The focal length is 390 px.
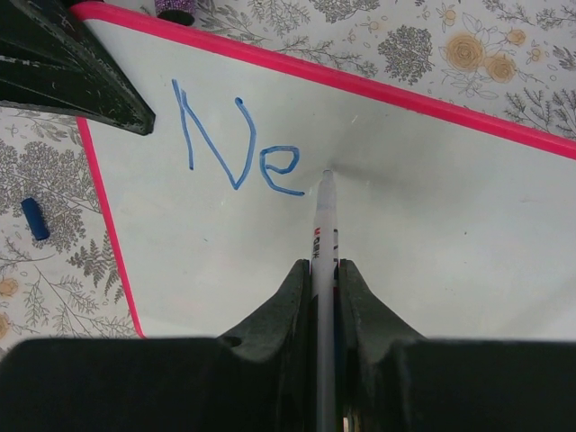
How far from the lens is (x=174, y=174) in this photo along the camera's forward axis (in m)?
0.214

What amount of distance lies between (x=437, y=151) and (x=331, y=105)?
49 mm

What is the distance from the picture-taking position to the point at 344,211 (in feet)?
0.644

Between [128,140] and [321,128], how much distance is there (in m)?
0.103

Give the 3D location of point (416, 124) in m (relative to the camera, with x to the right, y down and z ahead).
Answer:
(0.052, -0.037, 0.155)

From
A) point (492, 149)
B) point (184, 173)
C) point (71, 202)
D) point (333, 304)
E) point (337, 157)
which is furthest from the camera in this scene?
point (71, 202)

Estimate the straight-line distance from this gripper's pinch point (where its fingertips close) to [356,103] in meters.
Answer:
0.068

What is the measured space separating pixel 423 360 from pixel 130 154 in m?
0.210

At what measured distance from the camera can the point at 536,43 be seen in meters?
0.382

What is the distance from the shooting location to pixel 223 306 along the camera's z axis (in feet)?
0.926

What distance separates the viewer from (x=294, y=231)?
0.216m

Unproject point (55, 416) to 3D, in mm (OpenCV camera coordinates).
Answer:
(-17, 15, 30)

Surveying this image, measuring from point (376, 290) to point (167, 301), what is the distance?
0.527ft

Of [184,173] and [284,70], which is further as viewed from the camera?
[184,173]

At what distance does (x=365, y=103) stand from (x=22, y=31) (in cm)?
13.7

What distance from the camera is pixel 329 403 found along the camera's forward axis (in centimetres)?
8.4

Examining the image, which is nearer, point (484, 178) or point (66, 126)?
point (484, 178)

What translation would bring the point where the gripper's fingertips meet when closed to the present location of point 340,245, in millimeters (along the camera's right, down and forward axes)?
(15, -4, 64)

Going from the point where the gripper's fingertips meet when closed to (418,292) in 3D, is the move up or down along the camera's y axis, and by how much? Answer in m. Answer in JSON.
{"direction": "down", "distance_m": 0.025}

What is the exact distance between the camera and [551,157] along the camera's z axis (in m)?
0.147

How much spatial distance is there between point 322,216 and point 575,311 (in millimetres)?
162

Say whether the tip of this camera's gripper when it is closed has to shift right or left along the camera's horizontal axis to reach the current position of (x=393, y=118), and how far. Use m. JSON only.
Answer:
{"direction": "right", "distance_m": 0.029}

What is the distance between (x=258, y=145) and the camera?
18.4cm

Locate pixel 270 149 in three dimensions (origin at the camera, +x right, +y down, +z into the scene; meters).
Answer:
(-0.008, -0.031, 0.184)

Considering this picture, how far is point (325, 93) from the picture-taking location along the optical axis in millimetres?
156

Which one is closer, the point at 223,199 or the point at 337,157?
the point at 337,157

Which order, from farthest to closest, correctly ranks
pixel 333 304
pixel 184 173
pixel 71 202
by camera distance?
pixel 71 202, pixel 184 173, pixel 333 304
